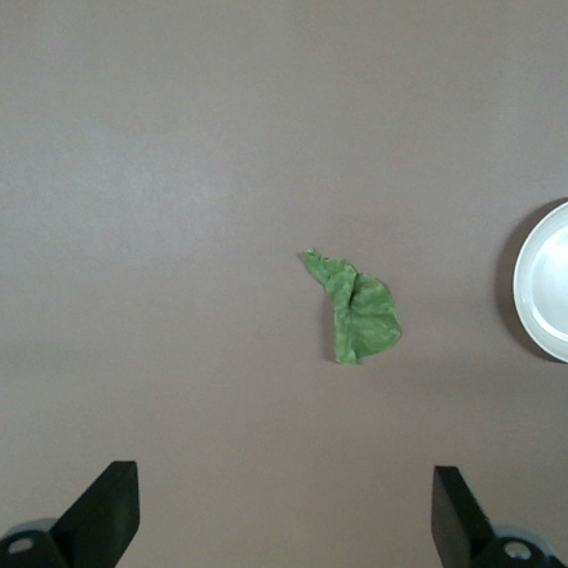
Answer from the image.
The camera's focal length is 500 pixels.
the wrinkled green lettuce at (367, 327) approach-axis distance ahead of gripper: 0.419 meters
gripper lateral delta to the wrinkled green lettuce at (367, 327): 0.067 meters to the right
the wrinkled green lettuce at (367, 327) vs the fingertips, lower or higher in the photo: higher
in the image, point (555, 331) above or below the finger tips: above
